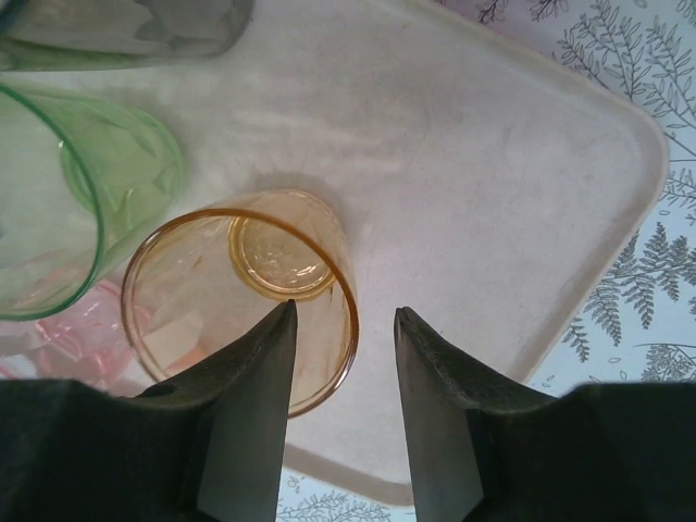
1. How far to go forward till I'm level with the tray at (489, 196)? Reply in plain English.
To be level with the tray at (489, 196), the gripper must still advance 8.2 cm.
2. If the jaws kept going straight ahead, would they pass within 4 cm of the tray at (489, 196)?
no
